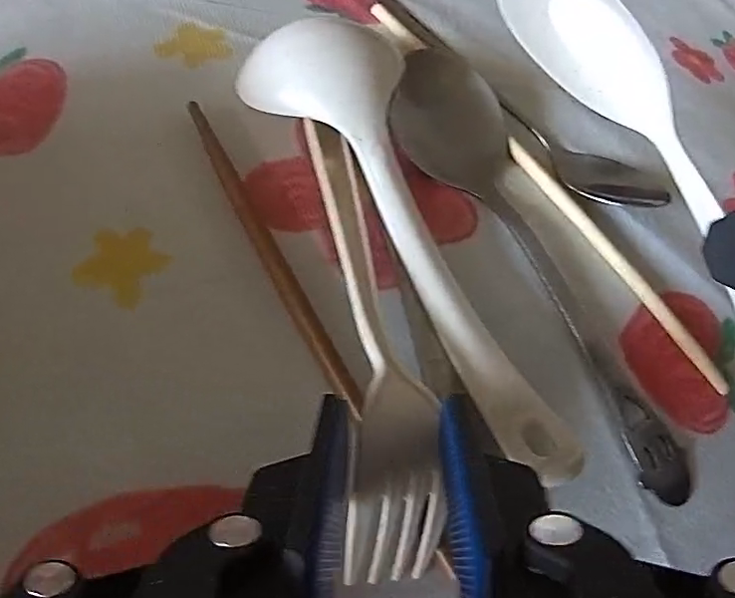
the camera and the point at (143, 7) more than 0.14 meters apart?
yes
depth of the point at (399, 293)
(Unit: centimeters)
It's about 16.6 centimeters away.
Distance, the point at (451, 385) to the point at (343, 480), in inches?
2.1 inches or so.
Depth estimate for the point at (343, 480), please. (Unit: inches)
4.1 inches from the camera.
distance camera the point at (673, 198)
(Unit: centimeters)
That's 21.2 centimeters.
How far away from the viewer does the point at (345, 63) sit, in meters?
0.169 meters, roughly.
